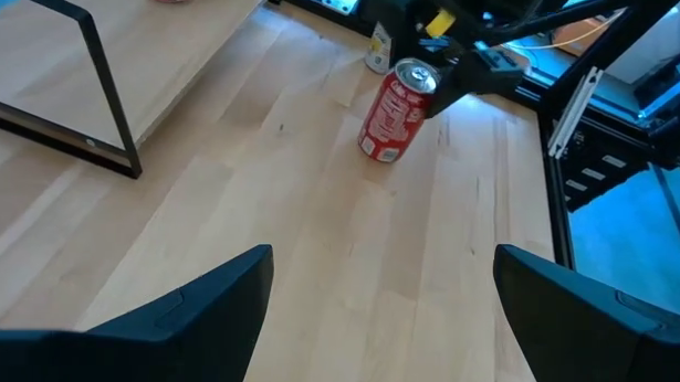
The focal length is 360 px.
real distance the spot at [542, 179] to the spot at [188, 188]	50.0cm.
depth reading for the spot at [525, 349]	8.8cm.
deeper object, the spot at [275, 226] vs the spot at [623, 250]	The spot at [623, 250].
